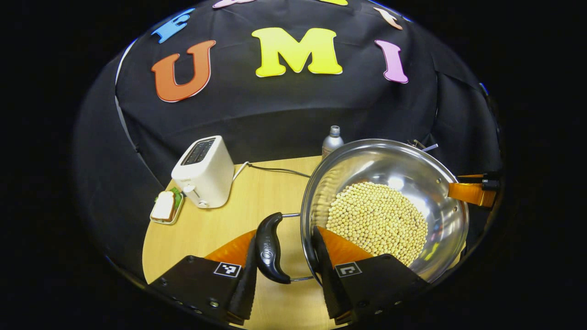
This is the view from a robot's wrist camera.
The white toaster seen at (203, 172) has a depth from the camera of 29.5 centimeters.
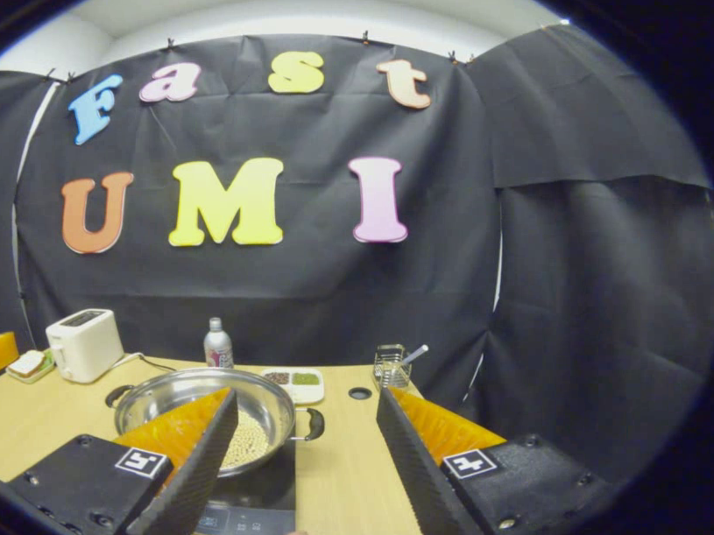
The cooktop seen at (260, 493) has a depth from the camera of 23.7 centimeters.
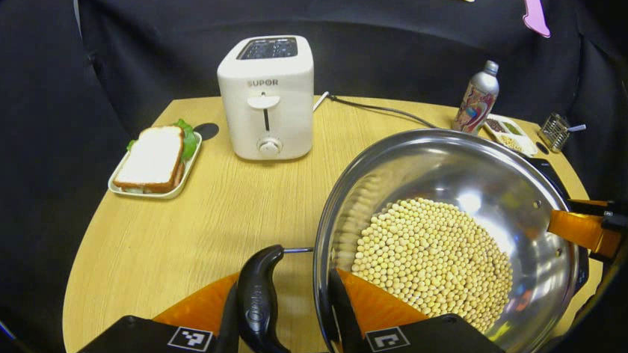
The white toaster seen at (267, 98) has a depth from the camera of 25.0 centimeters.
